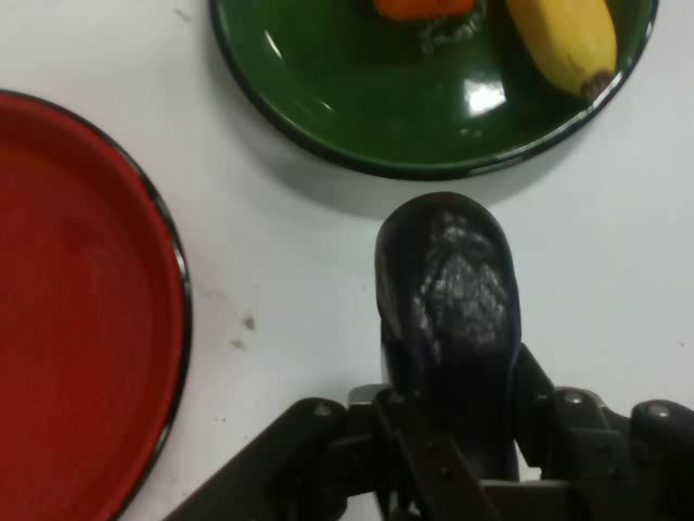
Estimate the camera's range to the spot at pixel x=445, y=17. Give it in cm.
Looks like 34.5 cm.
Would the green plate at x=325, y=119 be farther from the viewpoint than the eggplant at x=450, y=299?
Yes
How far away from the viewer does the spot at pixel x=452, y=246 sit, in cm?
Approximately 16.0 cm.
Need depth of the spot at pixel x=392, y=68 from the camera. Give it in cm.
Roughly 34.5 cm.
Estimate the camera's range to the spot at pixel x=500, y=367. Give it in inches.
Maybe 6.1 in.
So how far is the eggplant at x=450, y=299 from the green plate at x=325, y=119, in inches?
It's about 8.0 in.
